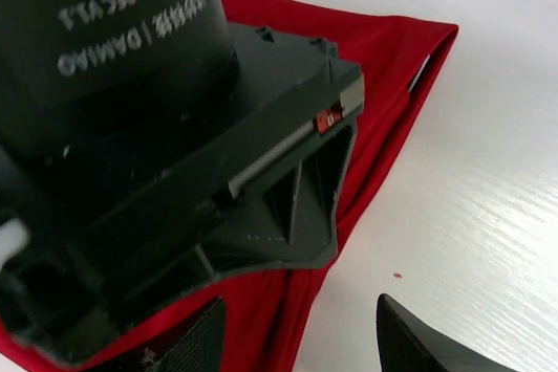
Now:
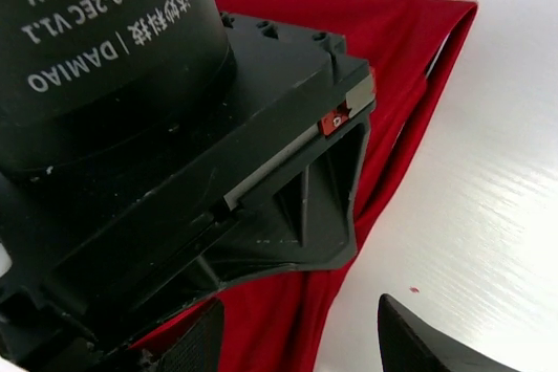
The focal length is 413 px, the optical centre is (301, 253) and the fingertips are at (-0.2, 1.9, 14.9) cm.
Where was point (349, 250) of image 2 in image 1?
[331, 251]
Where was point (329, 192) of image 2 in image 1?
[315, 192]
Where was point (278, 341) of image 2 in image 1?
[258, 339]
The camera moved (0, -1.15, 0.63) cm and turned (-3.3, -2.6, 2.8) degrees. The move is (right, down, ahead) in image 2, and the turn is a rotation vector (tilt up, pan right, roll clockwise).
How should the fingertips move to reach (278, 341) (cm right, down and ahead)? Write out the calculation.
Match in image 1: (258, 339)
Lens distortion: small
Corrected for the turn = (258, 339) rotated by (3.3, 2.6, -2.8) degrees = (281, 316)
Parallax in y = 316 − 341 = -25 px
Pixels from centre = 316 − 253 = 63 px
Depth = (focal length × move down − pixels from centre × move ahead) / parallax = (413 × (-1.15) − 63 × 0.63) / (-25) = (-474.95 − 39.69) / (-25) = -514.64 / (-25) = 20.6 cm
Right of the camera = (x − centre x) × depth / focal length = (278 − 301) × 20.6 / 413 = -1.1 cm
Down from the camera = (y − centre y) × depth / focal length = (341 − 253) × 20.6 / 413 = 4.4 cm
Offset = (right, down, depth) − fingertips = (-1.1, 4.4, 20.6) − (-0.2, 1.9, 14.9) = (-0.9, 2.5, 5.7) cm
Between the fingers? no
